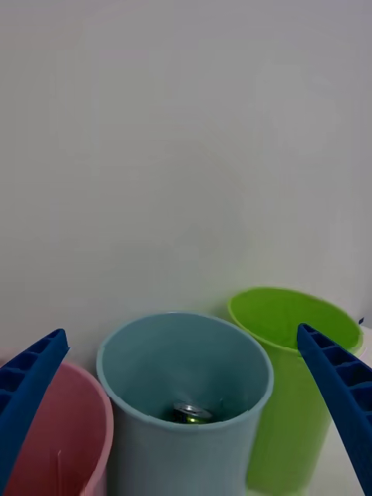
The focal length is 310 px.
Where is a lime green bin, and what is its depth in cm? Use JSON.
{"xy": [297, 372], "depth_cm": 32.3}
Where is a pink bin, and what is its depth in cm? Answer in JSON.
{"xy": [55, 434], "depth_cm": 27.7}
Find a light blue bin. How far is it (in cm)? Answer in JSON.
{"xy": [186, 403], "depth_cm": 37.9}
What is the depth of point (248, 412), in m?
0.239
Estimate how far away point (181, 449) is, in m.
0.227
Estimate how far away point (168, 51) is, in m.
0.288
